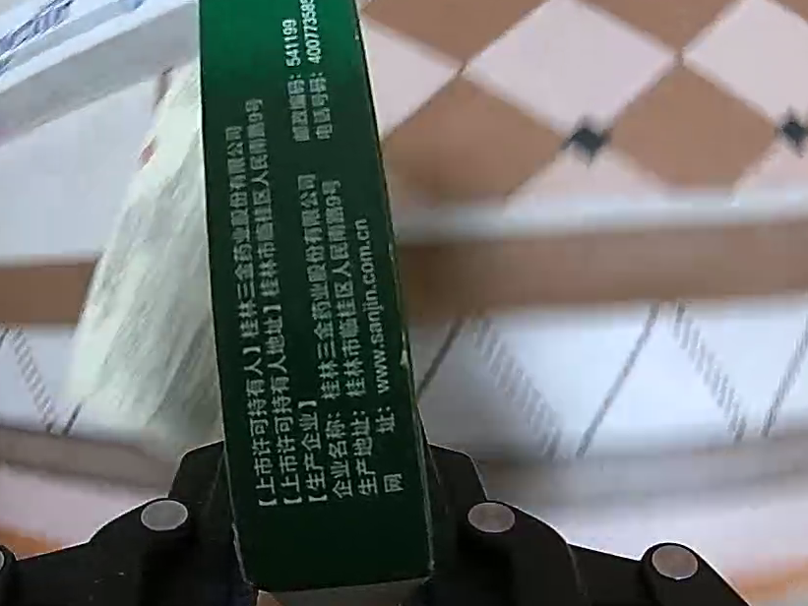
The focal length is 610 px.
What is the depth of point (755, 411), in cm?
15.5
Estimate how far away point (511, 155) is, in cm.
19.2
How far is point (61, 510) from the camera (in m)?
0.221
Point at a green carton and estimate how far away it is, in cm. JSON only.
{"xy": [327, 458], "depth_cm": 6.8}
